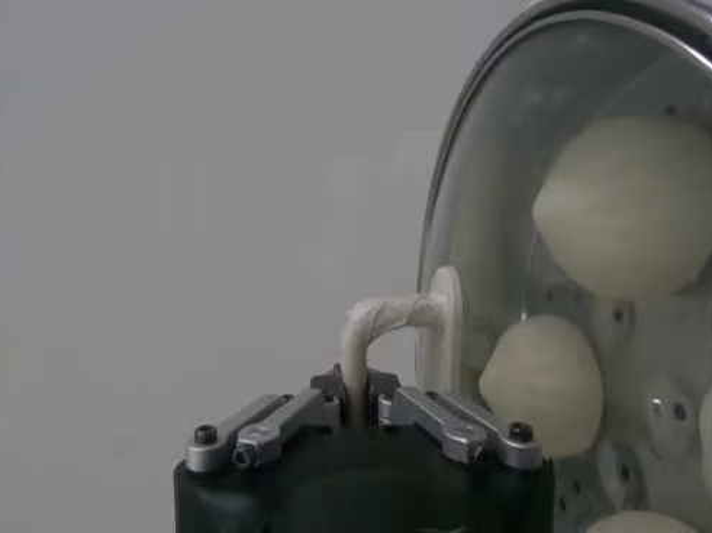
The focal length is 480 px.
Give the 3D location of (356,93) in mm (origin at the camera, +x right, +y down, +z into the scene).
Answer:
(-1, -167, 461)

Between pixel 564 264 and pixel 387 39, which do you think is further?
pixel 387 39

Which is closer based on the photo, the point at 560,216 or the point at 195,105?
the point at 560,216

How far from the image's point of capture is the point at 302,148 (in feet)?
1.487

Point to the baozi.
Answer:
(630,204)

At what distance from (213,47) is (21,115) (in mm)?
187

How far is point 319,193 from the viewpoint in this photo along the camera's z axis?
1.494 feet

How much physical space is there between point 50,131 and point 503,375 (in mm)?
433

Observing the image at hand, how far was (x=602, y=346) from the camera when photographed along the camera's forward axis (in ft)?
0.809

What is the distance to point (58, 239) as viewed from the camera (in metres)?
0.416

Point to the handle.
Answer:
(387, 316)

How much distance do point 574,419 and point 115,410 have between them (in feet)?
1.244

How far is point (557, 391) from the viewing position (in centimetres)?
24.2

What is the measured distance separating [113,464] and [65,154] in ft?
0.945

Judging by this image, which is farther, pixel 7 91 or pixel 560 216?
pixel 7 91

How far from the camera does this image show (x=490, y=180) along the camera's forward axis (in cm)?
26.9

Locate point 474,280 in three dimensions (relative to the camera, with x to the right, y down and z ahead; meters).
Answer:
(0.074, 0.009, 0.307)

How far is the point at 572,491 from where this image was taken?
0.886 ft

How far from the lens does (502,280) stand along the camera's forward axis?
30.3cm

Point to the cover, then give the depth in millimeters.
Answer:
(496, 204), 280 millimeters
